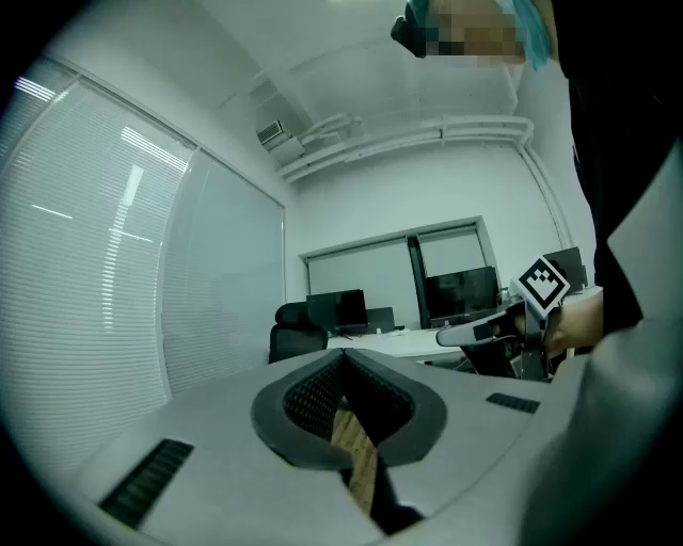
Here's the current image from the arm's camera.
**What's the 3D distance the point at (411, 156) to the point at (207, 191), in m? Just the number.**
2.53

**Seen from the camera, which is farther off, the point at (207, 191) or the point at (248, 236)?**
point at (248, 236)

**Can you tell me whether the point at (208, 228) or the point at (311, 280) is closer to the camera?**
point at (208, 228)

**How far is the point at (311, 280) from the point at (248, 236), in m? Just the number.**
1.10

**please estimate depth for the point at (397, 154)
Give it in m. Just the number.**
2.04

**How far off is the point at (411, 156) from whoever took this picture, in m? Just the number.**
1.95

